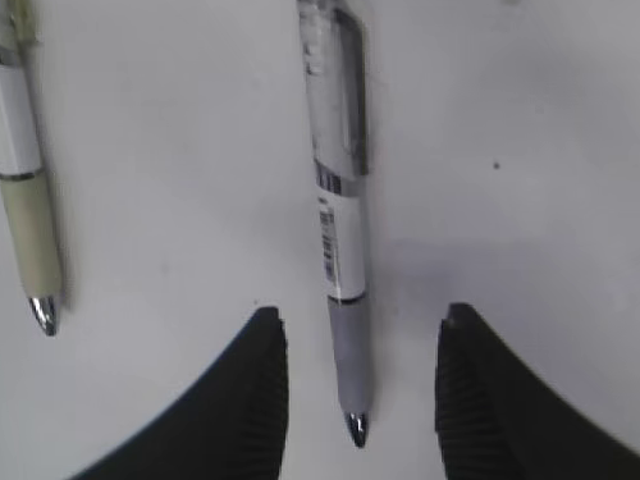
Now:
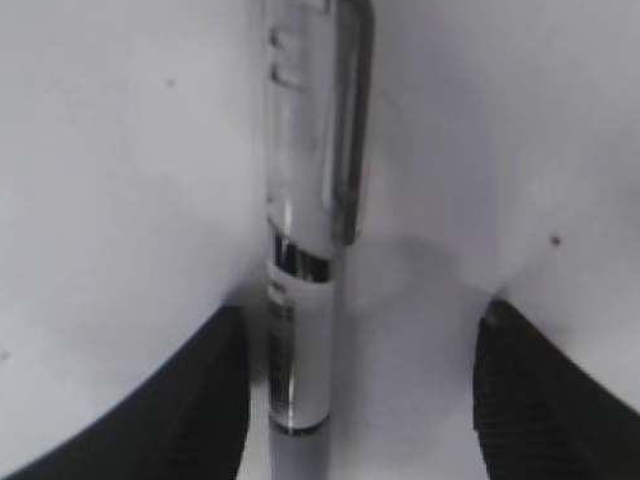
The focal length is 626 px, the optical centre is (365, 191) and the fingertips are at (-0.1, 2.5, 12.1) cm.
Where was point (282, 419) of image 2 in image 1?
[333, 293]
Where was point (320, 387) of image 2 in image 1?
[355, 271]
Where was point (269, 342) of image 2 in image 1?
[322, 242]
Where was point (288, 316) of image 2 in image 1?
[331, 220]
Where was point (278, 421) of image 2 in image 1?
[331, 296]
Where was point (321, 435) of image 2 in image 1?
[361, 308]
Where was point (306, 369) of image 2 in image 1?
[344, 256]
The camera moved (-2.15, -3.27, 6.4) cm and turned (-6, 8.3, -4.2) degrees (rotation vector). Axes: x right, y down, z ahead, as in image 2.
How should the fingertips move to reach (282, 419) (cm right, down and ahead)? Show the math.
In image 1: (333, 293)
Lens distortion: small
Corrected for the turn = (333, 293) rotated by (6, -8.3, 4.2) degrees = (237, 222)
Shift in y = 222 - 419 = -197 px
Pixels from centre = 222 - 191 = 31 px
Depth = (focal length * move down - pixels from centre * move ahead) / shift = (626 * (-3.27) - 31 * 6.4) / (-197) = (-2047.02 - 198.4) / (-197) = -2245.42 / (-197) = 11.4 cm
Right of the camera = (x - centre x) * depth / focal length = (282 - 365) * 11.4 / 626 = -1.5 cm
Down from the camera = (y - centre y) * depth / focal length = (419 - 191) * 11.4 / 626 = 4.2 cm
From the fingertips = (right, down, depth) - fingertips = (-1.5, 4.2, 11.4) - (-0.1, 2.5, 12.1) = (-1.4, 1.7, -0.7) cm
Is that point where the fingertips would close? maybe
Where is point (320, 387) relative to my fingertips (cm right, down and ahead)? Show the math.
In image 1: (355, 271)
Lens distortion: small
Corrected for the turn = (355, 271) rotated by (6, -8.3, 4.2) degrees = (260, 201)
Shift in y = 201 - 387 = -186 px
Pixels from centre = 201 - 191 = 10 px
Depth = (focal length * move down - pixels from centre * move ahead) / shift = (626 * (-3.27) - 10 * 6.4) / (-186) = (-2047.02 - 64) / (-186) = -2111.02 / (-186) = 11.3 cm
Right of the camera = (x - centre x) * depth / focal length = (320 - 365) * 11.3 / 626 = -0.8 cm
Down from the camera = (y - centre y) * depth / focal length = (387 - 191) * 11.3 / 626 = 3.5 cm
From the fingertips = (right, down, depth) - fingertips = (-0.8, 3.5, 11.3) - (-0.1, 2.5, 12.1) = (-0.7, 1.0, -0.8) cm
Is that point where the fingertips would close? yes
